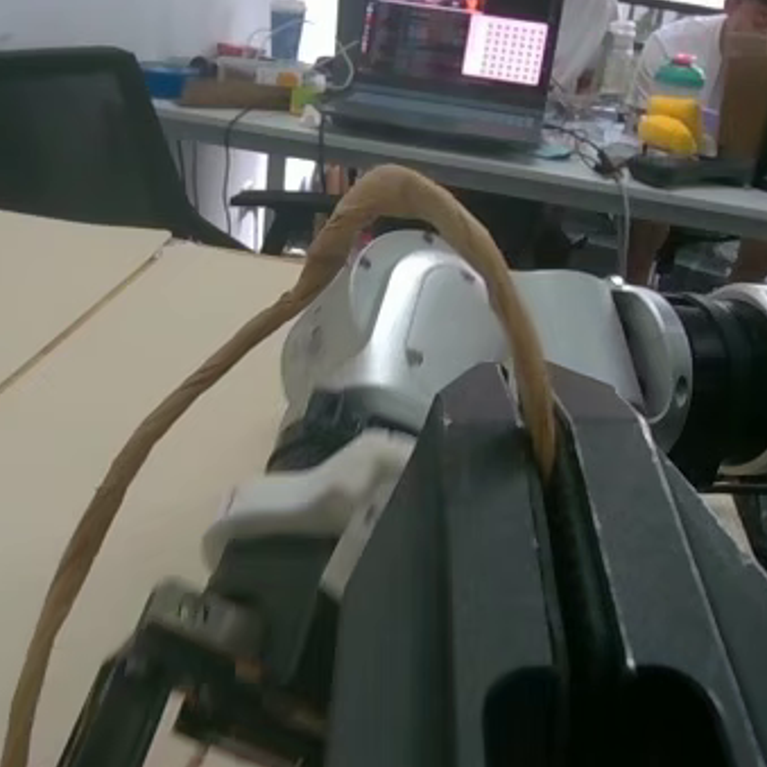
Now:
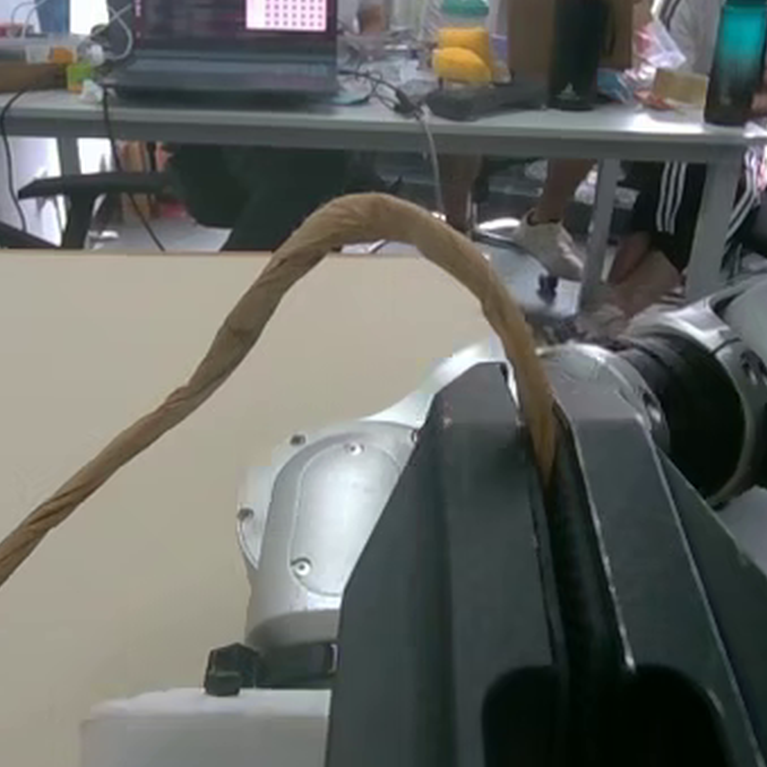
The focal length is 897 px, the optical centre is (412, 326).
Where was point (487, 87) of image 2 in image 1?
[691, 158]
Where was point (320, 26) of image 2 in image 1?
[532, 80]
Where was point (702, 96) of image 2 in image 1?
out of view
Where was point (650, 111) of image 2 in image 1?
out of view
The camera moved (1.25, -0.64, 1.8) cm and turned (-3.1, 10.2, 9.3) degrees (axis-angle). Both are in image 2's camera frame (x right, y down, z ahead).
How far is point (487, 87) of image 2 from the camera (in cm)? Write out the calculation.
Match in image 1: (691, 158)
Lens distortion: small
Without the rotation = (691, 158) rotated by (3.1, -10.2, -9.3) degrees = (493, 85)
Shift in x = 493 - 487 = 6 px, too small to triangulate
Depth by eye: about 127.4 cm
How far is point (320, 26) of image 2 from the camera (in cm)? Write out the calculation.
Match in image 1: (532, 80)
Lens distortion: small
Without the rotation = (532, 80) rotated by (3.1, -10.2, -9.3) degrees = (327, 25)
Shift in x = 327 - 320 = 7 px, too small to triangulate
Depth by eye: about 138.7 cm
